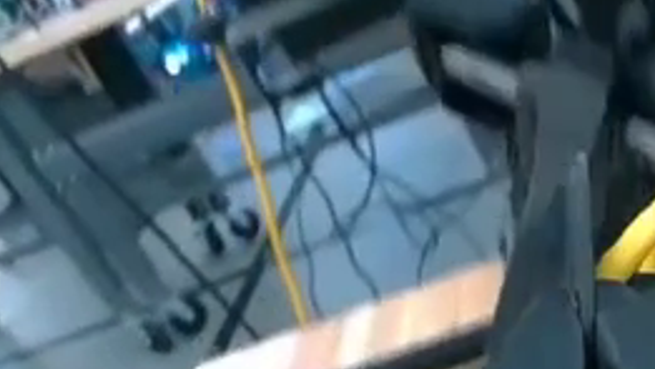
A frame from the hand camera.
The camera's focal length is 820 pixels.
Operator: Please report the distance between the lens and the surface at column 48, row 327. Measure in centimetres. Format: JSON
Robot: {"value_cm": 339.3}
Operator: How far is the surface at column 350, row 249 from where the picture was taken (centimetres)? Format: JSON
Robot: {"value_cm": 264.0}
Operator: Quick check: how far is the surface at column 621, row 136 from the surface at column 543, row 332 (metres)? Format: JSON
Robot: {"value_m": 0.167}
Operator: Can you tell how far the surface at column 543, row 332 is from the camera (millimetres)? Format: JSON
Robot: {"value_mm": 83}
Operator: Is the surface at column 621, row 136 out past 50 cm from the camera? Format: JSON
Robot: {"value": false}
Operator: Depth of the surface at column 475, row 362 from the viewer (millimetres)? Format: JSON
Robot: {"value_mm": 563}
